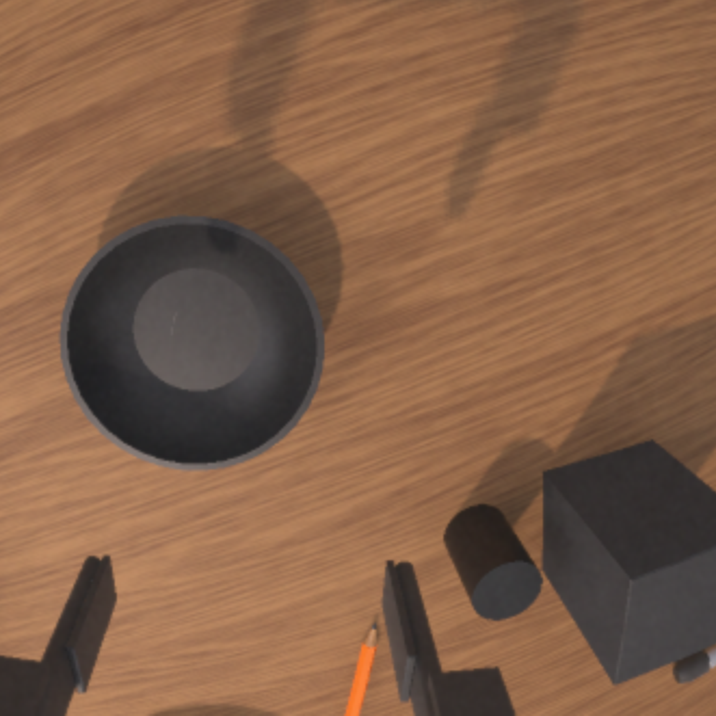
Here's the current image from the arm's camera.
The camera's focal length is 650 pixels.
Prompt: Is the cylinder leftward or rightward of the gripper?
Options: right | left
Response: right

Prompt: Compute the left/right, up/down and forward/back components of the move to the plug, in the hand frame.
Options: 11.5 inches to the left; 7.8 inches down; 4.6 inches forward | 11.5 inches to the right; 7.8 inches up; 4.6 inches forward | 11.5 inches to the left; 7.8 inches up; 4.6 inches forward | 11.5 inches to the right; 7.8 inches down; 4.6 inches forward
Response: 11.5 inches to the right; 7.8 inches down; 4.6 inches forward

Prompt: Relative to my fingertips, how far to the side is the bowl at (191, 342)?
Options: 1.1 inches to the left | 1.1 inches to the right
Response: 1.1 inches to the left

Prompt: Check whether the pencil sits less than 4 inches away from the jaw tips.
Options: Yes | No
Response: No

